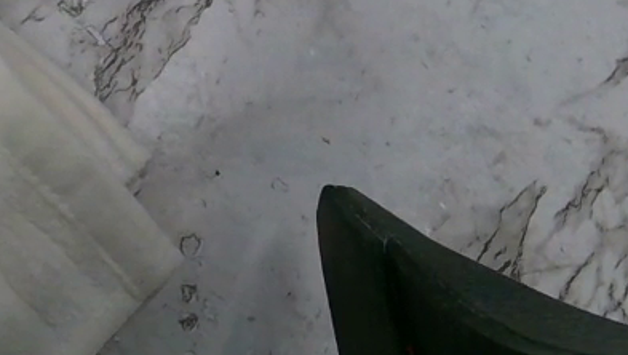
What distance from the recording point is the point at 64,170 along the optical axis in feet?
0.492

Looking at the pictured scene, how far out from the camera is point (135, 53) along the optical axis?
179mm

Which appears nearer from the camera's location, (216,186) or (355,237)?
(355,237)

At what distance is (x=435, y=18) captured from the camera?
208 millimetres

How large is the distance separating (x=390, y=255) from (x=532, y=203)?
113mm

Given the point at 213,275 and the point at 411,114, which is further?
the point at 411,114

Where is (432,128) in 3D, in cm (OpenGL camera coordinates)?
(3.2, 1.4, -20.3)

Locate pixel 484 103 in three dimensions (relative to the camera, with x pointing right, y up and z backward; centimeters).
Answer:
(4.8, 2.2, -21.0)

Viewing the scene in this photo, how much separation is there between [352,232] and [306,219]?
6.0 cm

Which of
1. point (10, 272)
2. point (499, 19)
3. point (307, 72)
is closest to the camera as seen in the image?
point (10, 272)

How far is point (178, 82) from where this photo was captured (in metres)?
0.182

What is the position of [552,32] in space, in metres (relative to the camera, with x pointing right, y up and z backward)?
(0.070, 0.044, -0.220)

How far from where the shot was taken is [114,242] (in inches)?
6.14

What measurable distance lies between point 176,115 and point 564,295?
11.8 centimetres

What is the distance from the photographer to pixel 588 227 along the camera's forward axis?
0.703 feet

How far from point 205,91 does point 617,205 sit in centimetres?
12.3

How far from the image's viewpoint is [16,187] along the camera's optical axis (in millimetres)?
149

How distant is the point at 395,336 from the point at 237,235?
0.082m

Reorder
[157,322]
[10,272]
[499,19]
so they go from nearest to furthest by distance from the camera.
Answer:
[10,272] < [157,322] < [499,19]

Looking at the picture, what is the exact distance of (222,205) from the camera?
0.182m

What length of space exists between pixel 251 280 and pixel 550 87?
0.347 ft

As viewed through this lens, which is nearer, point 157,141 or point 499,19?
point 157,141

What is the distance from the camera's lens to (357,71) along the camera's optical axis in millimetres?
198
